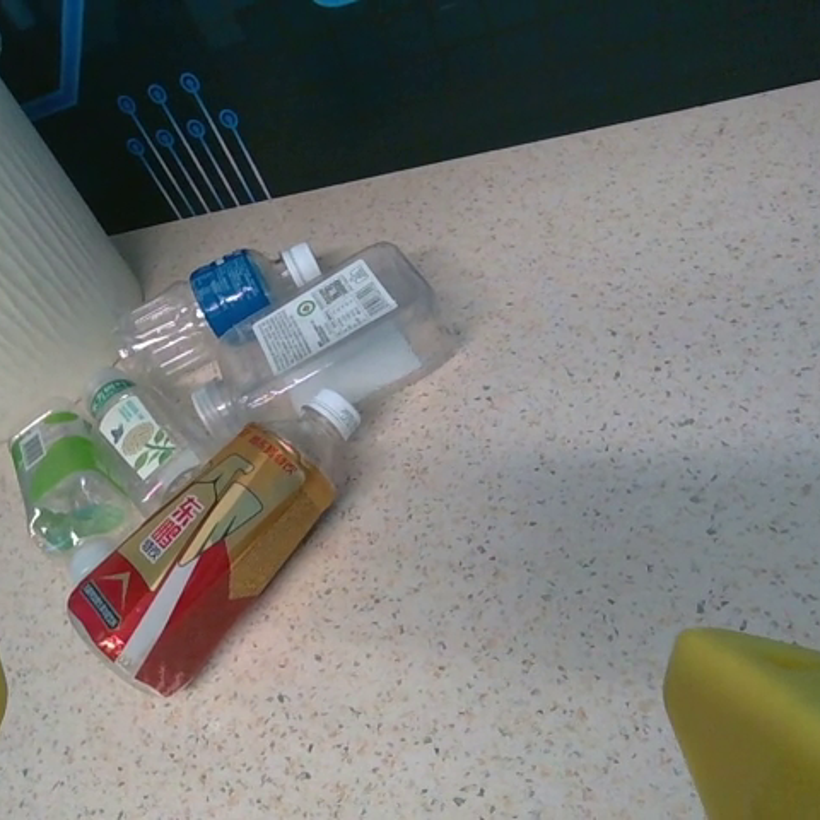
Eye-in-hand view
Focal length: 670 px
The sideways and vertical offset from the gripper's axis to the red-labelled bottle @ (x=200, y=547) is 0.061 meters left and 0.129 meters down.
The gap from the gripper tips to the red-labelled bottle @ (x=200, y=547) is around 0.243 meters.
